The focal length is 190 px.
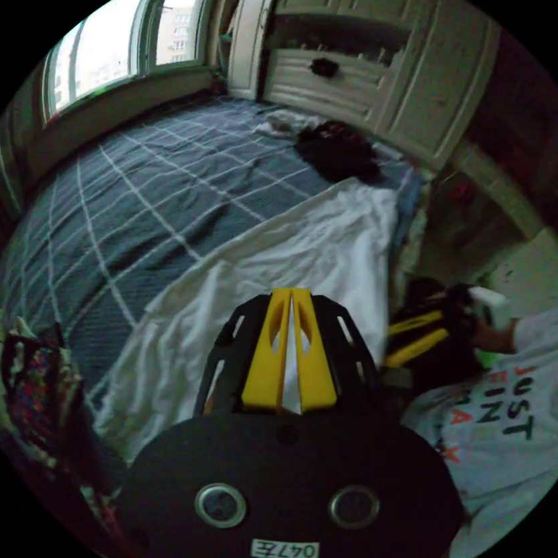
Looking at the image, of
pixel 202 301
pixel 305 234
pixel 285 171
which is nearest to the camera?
pixel 202 301

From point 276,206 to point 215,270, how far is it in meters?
0.334

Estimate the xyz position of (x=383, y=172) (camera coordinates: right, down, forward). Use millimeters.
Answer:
(594, -628, 901)

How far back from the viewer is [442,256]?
140.4 centimetres

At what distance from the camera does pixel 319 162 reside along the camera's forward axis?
76.7cm

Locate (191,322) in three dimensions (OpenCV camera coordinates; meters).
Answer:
(-0.166, 0.080, 0.333)

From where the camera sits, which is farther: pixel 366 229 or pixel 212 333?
pixel 366 229

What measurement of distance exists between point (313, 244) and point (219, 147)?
780 mm

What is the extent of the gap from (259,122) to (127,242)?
1228 mm

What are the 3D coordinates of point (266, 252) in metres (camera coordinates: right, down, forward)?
(-0.029, -0.064, 0.459)

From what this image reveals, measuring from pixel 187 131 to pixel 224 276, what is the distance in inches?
48.05

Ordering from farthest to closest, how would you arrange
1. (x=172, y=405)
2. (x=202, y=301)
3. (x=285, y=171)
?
(x=285, y=171)
(x=202, y=301)
(x=172, y=405)

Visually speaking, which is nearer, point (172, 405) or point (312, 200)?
point (172, 405)

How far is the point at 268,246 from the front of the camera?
46.9 centimetres

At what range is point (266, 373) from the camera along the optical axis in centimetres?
6.9

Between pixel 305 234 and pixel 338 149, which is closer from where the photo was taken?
pixel 305 234

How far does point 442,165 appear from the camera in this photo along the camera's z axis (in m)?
0.920

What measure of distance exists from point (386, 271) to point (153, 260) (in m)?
0.643

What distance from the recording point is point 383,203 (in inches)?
27.18

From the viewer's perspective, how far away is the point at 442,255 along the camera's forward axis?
1.416 m

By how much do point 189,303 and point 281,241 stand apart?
0.893 feet

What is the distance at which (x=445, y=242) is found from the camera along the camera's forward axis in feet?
4.904

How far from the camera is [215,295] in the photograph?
14.87 inches
